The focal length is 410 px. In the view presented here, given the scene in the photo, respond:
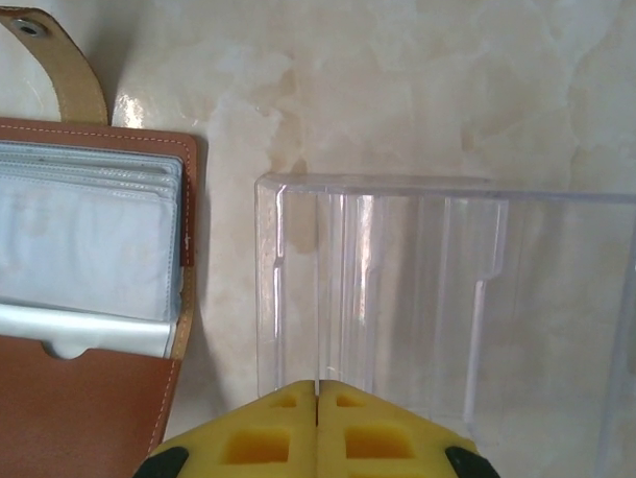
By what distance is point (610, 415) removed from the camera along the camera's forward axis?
0.591 feet

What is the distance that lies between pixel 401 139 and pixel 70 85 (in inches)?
5.60

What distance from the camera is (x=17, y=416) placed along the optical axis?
0.168 metres

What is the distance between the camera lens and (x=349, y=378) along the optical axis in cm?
18.8

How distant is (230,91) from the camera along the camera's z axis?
171mm

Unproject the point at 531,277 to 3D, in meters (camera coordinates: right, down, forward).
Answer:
(0.090, 0.016, 0.173)

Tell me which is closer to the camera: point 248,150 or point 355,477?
point 355,477

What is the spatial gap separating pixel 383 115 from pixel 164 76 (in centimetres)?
9.3

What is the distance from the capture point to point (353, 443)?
0.229 feet

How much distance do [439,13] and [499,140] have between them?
0.055 meters

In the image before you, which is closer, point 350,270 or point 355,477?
point 355,477

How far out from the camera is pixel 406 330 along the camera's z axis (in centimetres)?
18.2

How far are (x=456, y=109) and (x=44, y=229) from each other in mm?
180

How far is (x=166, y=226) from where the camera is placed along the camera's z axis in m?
0.169

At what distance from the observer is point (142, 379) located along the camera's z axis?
0.570 feet

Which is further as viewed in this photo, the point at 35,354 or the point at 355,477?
the point at 35,354

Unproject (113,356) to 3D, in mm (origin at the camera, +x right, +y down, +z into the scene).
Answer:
(-90, 52, 178)
